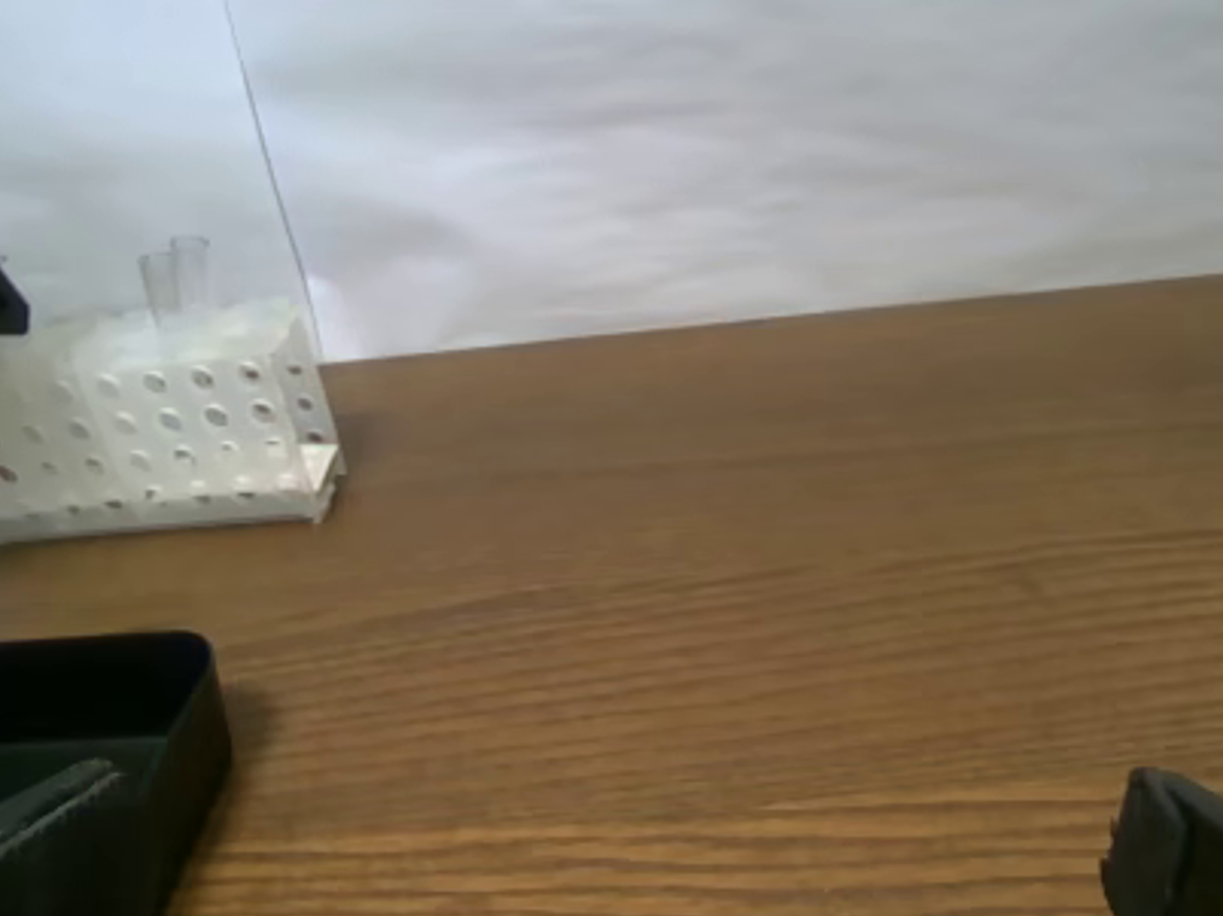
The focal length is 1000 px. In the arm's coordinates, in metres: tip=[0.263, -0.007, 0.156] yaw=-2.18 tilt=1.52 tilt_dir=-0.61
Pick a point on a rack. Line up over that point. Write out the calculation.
Rack: at (114, 433)
Where the gripper would land: below the picture
Error right in the picture ≈ -0.253 m
Error up in the picture ≈ 0.338 m
Picture right, in the arm's axes = (cos(yaw), sin(yaw)) = (cos(-2.18), sin(-2.18)) = (-0.572, -0.820)
Picture up, in the arm's axes = (-sin(yaw), cos(yaw)) = (0.820, -0.572)
Move = error right × picture right + error up × picture up = -0.253 × (-0.572, -0.820) + 0.338 × (0.820, -0.572) = (0.422, 0.014) m
New position = tip + move = (0.263, -0.007) + (0.422, 0.014) = (0.685, 0.007) m
Length of the move = √(0.422² + 0.014²) = 0.422 m
Lined up before the move (within 0.02 m)? 0.422 ≥ 0.02, so no
